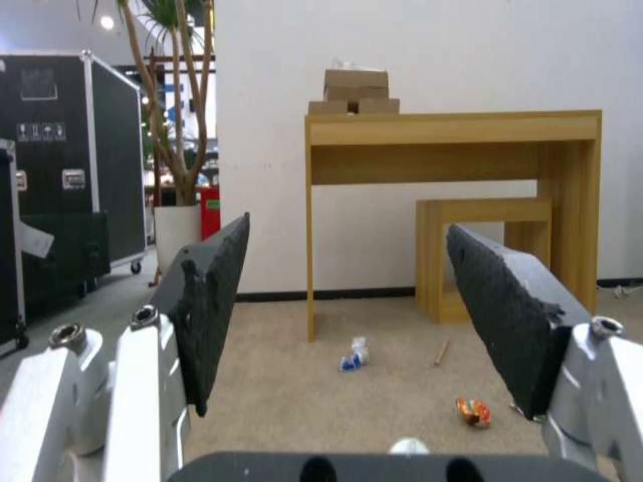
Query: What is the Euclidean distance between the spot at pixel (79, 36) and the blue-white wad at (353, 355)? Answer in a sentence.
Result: The Euclidean distance from the spot at pixel (79, 36) to the blue-white wad at (353, 355) measures 5.48m.
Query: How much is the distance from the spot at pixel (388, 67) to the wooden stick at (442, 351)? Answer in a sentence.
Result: The Euclidean distance from the spot at pixel (388, 67) to the wooden stick at (442, 351) measures 1.33m.
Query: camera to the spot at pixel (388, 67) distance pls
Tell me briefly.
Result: The spot at pixel (388, 67) is at a depth of 1.99m.
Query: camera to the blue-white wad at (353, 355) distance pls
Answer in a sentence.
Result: The blue-white wad at (353, 355) appears at a camera distance of 1.23m.
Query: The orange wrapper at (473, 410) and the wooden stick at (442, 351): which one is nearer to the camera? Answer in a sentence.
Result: Of the orange wrapper at (473, 410) and the wooden stick at (442, 351), the shallower in depth is the orange wrapper.
